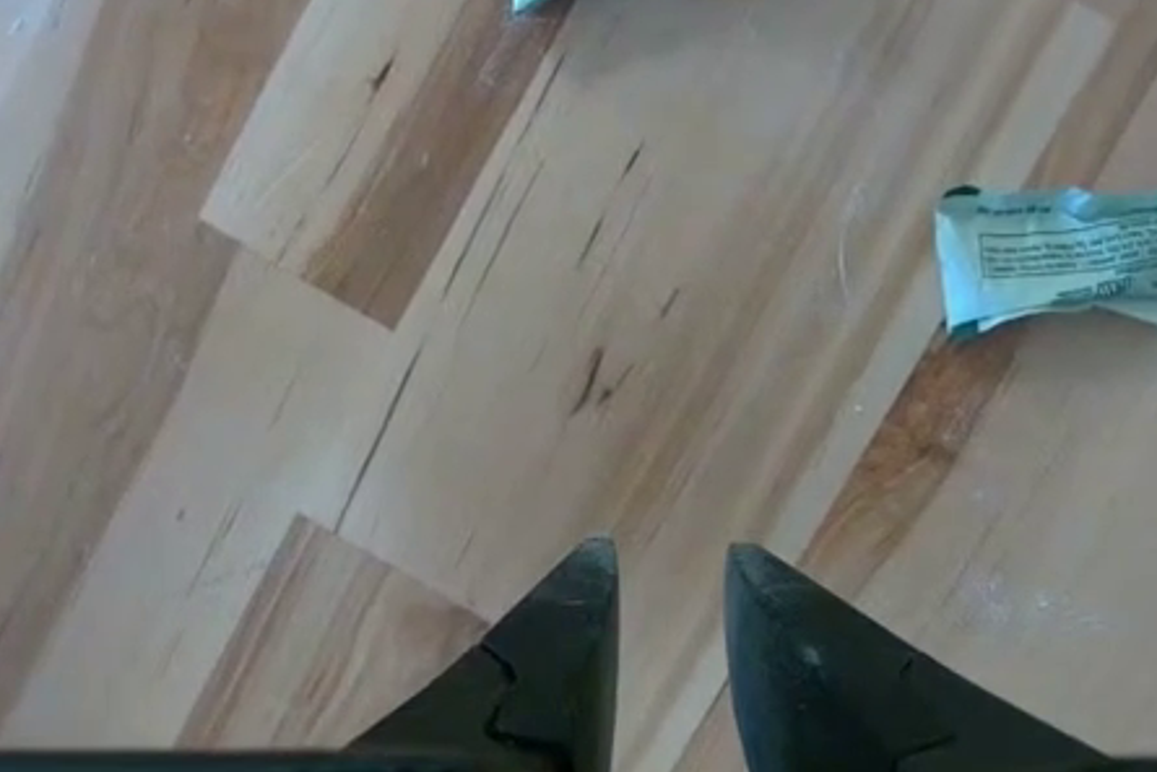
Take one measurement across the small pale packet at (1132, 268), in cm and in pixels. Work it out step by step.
Physical span ≈ 2.2 cm
Edges: (1128, 195), (1135, 319)
Span in the image = √((1135 − 1128)² + (319 − 195)²) = 124 px
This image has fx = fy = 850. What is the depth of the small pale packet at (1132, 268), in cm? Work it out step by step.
Distance from the camera = focal length × physical span / span in the image = 850 × 2.2 / 124 = 15.1 cm
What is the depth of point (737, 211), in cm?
15.7
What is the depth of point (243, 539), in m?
0.17
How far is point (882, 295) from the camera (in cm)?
15.6
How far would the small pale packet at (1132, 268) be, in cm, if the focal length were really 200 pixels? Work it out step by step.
Distance from the camera = focal length × physical span / span in the image = 200 × 2.2 / 124 = 3.5 cm
